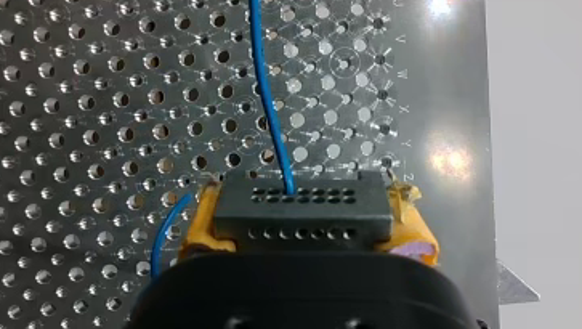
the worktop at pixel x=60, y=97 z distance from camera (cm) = 28.2
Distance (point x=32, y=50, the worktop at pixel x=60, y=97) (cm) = 3.0
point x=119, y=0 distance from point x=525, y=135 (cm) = 25.2
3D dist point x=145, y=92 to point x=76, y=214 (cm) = 8.3
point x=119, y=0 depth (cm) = 27.7
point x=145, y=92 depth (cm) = 28.1
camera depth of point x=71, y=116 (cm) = 28.4
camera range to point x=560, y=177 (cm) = 29.6
